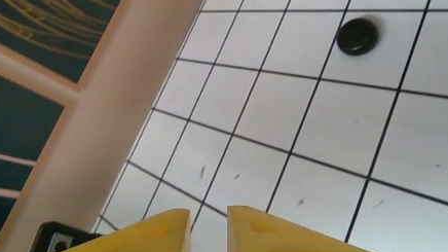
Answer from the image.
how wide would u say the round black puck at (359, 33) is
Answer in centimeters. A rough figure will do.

About 5 cm

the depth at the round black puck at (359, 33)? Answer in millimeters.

About 480 mm

